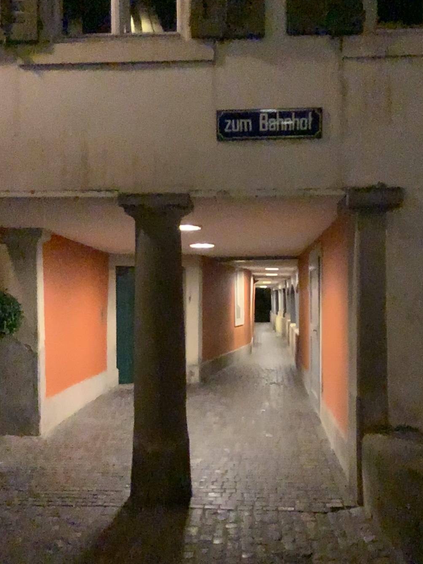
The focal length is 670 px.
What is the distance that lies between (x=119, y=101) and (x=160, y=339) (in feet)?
5.71

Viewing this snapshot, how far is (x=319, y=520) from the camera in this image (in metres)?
4.36

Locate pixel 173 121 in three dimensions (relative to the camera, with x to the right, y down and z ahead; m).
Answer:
(-0.27, -1.15, 4.87)

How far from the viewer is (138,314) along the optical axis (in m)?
4.98

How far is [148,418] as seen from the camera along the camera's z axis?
4873mm

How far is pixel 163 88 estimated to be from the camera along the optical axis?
4892mm

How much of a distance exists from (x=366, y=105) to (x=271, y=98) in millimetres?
679

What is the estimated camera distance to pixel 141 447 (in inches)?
193

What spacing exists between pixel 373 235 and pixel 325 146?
72 cm

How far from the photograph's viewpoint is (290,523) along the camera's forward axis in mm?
4298

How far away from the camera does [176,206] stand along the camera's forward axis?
496 centimetres

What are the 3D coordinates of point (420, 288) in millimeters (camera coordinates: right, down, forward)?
(1491, 49, 4721)

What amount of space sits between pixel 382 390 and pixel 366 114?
1970 millimetres

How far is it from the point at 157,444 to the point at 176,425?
0.63ft

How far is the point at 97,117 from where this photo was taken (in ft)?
16.2

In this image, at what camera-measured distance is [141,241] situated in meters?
4.97

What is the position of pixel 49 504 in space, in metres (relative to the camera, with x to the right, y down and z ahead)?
(-1.13, 1.55, 4.66)
